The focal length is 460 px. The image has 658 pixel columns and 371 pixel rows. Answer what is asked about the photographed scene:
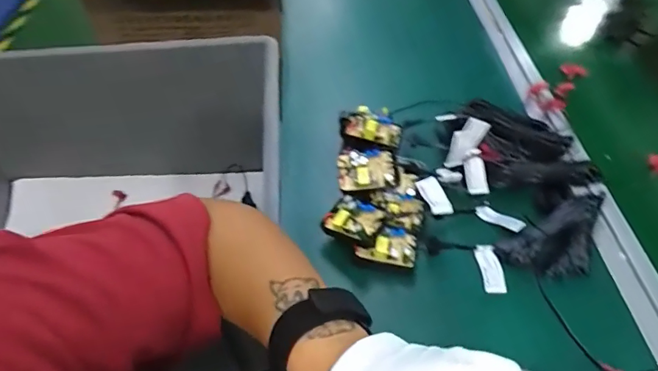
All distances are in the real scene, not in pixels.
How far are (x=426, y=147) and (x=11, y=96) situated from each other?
65.2cm

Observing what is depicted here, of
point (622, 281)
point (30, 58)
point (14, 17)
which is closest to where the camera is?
point (622, 281)

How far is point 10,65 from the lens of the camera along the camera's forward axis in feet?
2.278

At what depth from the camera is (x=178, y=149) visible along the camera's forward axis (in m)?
0.839

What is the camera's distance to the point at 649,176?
49.9 cm

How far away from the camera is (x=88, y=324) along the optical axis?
23.3cm

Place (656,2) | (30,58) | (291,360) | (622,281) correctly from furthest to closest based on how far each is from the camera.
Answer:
(656,2), (30,58), (622,281), (291,360)

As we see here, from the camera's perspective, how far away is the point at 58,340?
0.217 metres

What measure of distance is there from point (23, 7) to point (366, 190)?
86.24 inches

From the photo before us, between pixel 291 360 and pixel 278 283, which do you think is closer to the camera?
pixel 291 360

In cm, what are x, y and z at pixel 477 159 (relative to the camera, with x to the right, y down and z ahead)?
(15.1, -2.6, 47.0)

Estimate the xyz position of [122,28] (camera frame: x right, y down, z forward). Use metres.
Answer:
(-0.607, -0.461, 1.361)

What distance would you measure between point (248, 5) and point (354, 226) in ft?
3.252

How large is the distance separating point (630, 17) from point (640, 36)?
6.51 inches

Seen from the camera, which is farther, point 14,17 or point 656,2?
point 14,17

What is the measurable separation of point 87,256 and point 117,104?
0.568 meters

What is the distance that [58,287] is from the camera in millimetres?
229

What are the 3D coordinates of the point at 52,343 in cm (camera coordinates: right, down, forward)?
(-12.8, 7.3, 21.5)

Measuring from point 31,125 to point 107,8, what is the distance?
0.686 m

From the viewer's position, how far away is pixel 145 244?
29.2cm

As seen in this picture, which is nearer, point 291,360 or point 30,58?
point 291,360

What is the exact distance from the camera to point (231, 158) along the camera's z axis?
86.5 centimetres

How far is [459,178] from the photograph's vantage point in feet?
1.545
